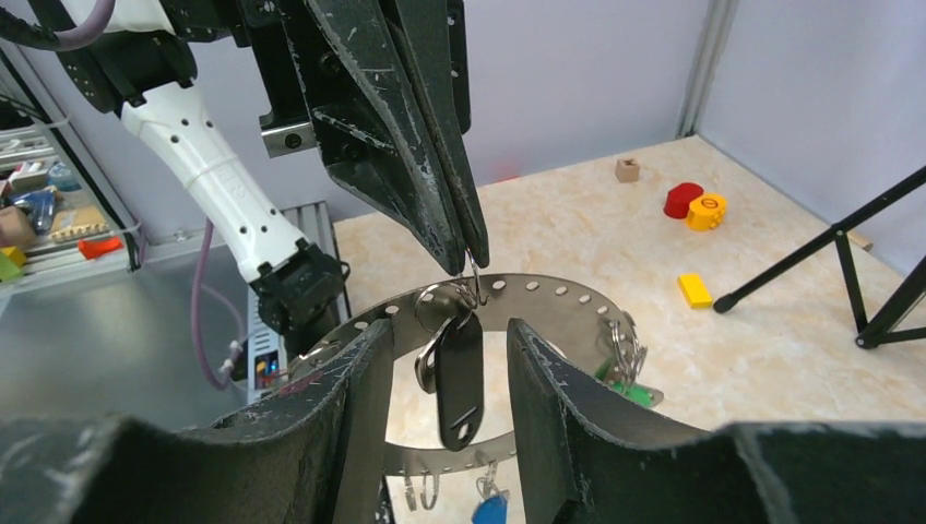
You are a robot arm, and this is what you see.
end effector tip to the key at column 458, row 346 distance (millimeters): 14
